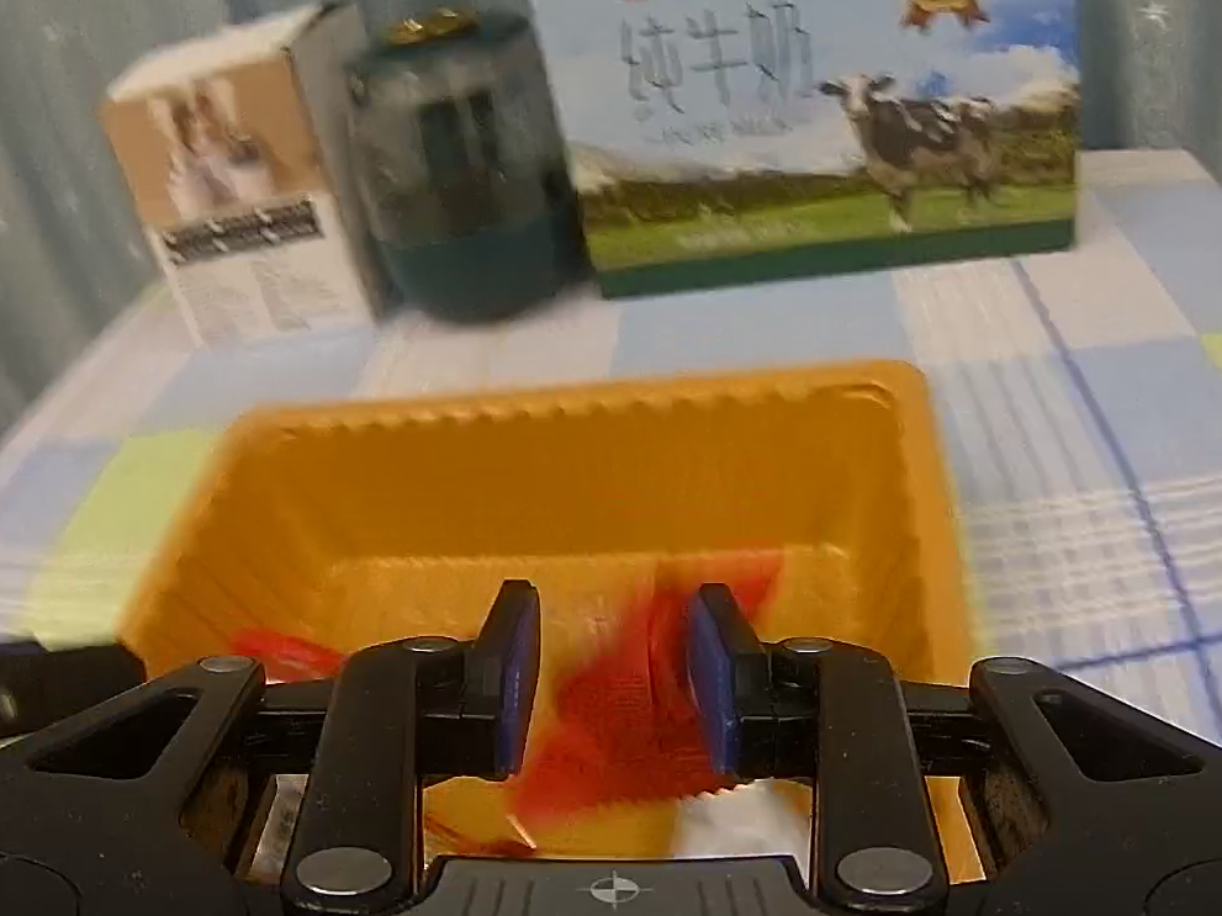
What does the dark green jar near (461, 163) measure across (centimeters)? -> 11.3 centimeters.
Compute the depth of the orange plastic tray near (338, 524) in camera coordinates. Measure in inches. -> 14.6 inches.
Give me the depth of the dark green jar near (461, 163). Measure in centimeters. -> 47.6 centimeters.
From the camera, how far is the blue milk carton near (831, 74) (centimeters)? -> 43.2 centimeters.
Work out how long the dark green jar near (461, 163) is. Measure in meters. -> 0.173 meters.
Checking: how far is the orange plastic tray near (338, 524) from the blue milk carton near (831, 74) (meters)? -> 0.314 meters.
